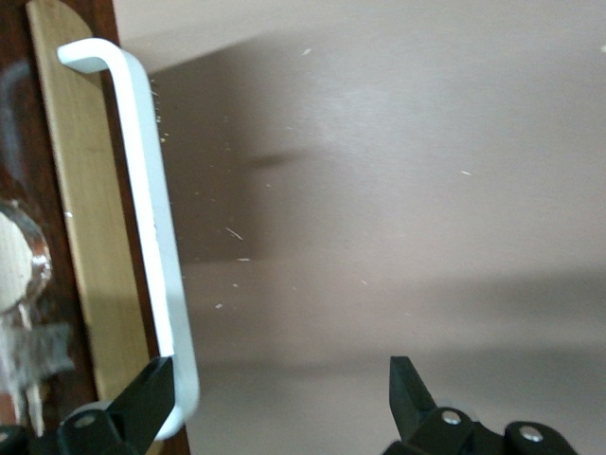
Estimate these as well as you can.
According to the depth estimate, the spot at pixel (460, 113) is 239 mm from the camera.
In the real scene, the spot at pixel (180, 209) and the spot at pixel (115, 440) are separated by 238 mm, point to point.
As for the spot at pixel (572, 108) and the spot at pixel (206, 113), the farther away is the spot at pixel (206, 113).
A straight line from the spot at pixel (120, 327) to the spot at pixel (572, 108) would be 280 mm long.
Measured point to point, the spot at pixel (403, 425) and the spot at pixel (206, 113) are 263 mm apart.
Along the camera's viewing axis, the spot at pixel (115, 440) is 97 mm out.
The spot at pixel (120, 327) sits 175 mm from the camera.
